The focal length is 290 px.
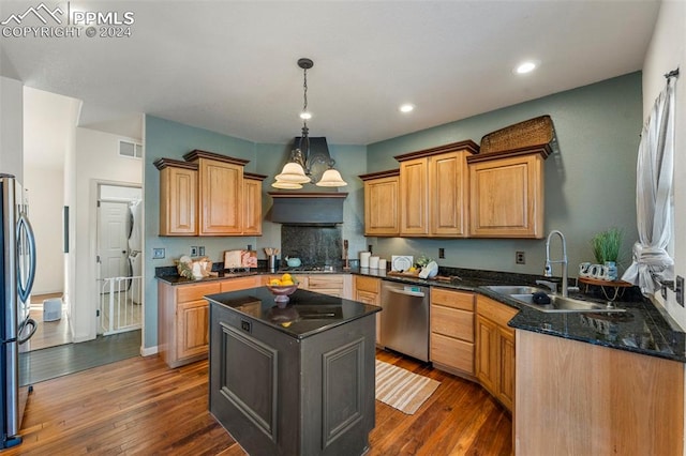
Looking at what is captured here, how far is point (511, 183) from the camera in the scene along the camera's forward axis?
2.84 m

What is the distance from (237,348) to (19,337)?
163cm

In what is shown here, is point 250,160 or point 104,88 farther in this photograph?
point 250,160

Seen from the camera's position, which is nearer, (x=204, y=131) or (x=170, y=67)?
(x=170, y=67)

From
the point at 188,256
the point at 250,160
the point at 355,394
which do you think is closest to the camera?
the point at 355,394

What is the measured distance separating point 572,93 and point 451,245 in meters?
1.90

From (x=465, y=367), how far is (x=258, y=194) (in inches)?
131

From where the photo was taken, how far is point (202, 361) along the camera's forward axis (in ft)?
10.9

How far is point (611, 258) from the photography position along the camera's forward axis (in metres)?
2.30

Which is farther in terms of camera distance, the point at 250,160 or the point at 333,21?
the point at 250,160

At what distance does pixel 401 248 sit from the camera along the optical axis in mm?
4129

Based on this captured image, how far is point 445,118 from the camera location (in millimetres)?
3541

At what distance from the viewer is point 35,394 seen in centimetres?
257

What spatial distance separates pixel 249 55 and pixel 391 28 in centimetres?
108

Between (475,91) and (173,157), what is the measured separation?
3557 mm

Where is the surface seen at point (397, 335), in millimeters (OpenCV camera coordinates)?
(624, 1242, 3377)

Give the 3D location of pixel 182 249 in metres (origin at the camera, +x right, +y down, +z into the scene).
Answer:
(-2.04, 0.28, 3.72)

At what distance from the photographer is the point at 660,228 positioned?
1581 mm

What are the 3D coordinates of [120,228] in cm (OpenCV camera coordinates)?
(-439, 1, 578)

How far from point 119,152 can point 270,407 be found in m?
4.32

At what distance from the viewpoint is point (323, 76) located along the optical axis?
256 centimetres

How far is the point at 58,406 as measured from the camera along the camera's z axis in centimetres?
242

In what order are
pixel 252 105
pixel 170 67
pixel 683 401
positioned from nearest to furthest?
pixel 683 401 < pixel 170 67 < pixel 252 105
